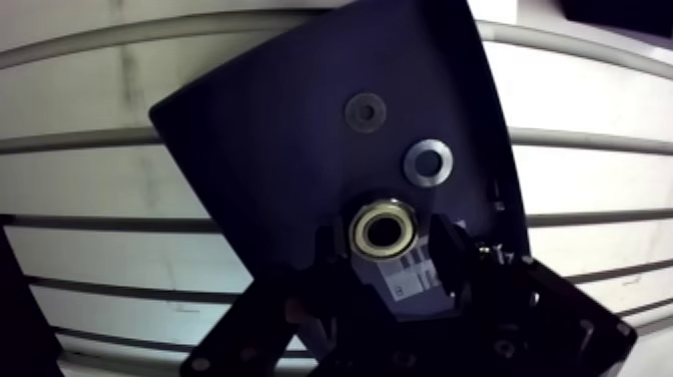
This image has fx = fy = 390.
What's the depth of the point at x=618, y=329 in this frame in inches?

The camera is 3.4 in from the point at x=618, y=329.

What's the z-distance of the bearing at x=383, y=230 from the camera in inches?

Looks like 7.1 in.

From where this photo was taken, how far away is the point at x=209, y=238 in inches?

The point at x=209, y=238 sits about 7.7 in away.

The point at x=356, y=110 — depth in inches?

Maybe 6.4 in.

does the camera sit more than 4.4 in from the point at x=640, y=80
(yes/no)

yes

Looking at this photo, what's the depth of the point at x=388, y=59 in inches?

That's 6.0 in.

What's the camera's distance to the point at x=413, y=239 in inches?

Close to 7.0 in.

